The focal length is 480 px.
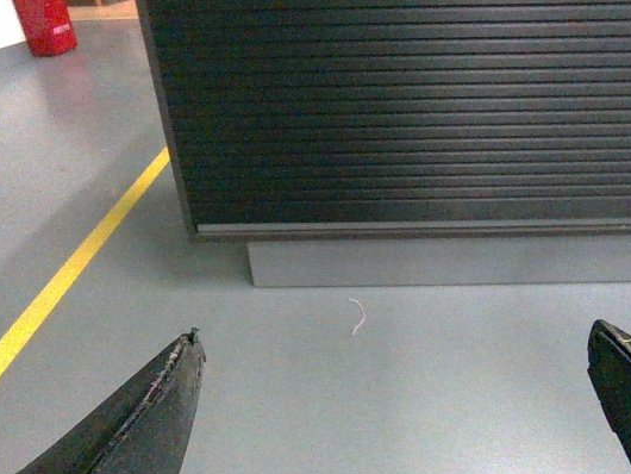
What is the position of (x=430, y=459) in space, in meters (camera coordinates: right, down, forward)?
(0.161, 0.312, 0.663)

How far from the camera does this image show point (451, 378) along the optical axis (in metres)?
0.777

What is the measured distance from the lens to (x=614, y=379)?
87mm

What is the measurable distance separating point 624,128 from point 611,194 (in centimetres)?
12.1

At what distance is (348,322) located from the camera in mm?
904

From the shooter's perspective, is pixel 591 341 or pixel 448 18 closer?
pixel 591 341

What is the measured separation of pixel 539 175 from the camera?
798 mm

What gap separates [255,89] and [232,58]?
2.24 inches

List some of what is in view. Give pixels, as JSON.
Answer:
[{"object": "red crate", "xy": [39, 10]}, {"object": "plinth", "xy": [482, 261]}]

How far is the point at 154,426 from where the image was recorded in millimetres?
83

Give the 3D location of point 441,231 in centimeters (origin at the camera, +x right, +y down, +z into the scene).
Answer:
(23.0, -1.0, 86.1)

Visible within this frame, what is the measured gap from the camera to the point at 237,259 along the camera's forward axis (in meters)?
1.101

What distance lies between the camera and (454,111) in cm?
76.0

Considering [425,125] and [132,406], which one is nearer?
[132,406]

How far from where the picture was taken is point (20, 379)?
2.749 feet

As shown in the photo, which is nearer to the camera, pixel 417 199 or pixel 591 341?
pixel 591 341

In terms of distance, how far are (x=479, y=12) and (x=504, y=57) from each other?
0.262 feet

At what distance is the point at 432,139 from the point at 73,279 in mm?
812
